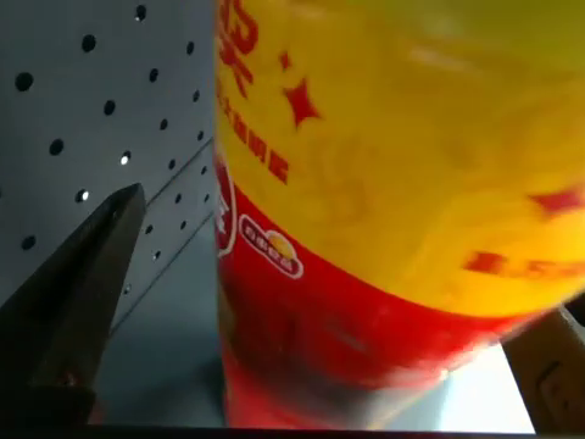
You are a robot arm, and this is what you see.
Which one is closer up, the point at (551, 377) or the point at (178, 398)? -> The point at (551, 377).
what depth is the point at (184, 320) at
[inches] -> Approx. 8.4in.
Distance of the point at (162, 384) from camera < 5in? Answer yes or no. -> No.
